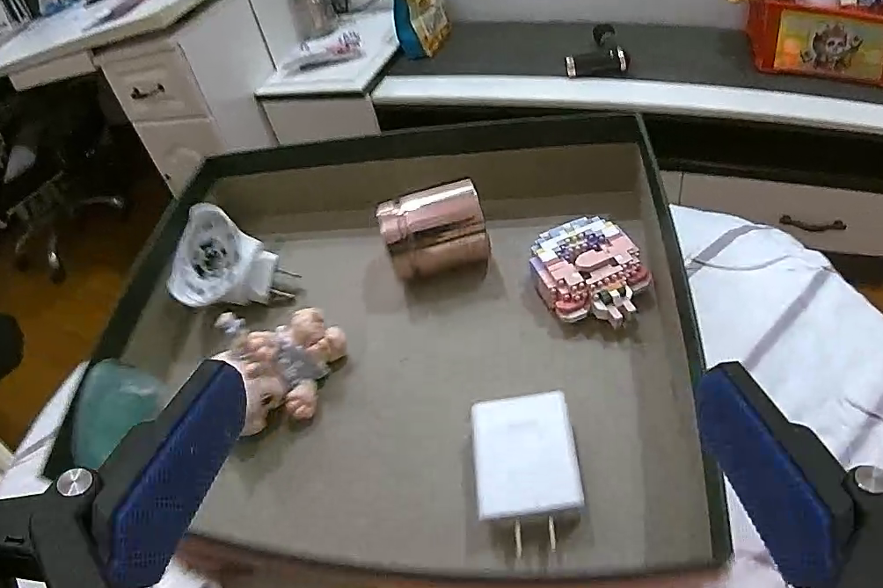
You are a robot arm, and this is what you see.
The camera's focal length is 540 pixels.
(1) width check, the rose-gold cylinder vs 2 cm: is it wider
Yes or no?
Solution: yes
